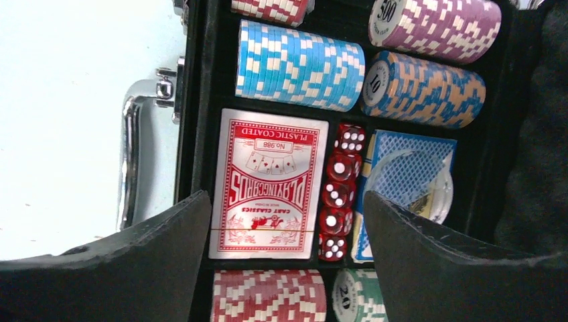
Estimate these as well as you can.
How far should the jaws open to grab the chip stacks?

Around 1.5 inches

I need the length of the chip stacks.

Around 2.6 inches

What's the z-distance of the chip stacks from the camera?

Around 5.7 inches

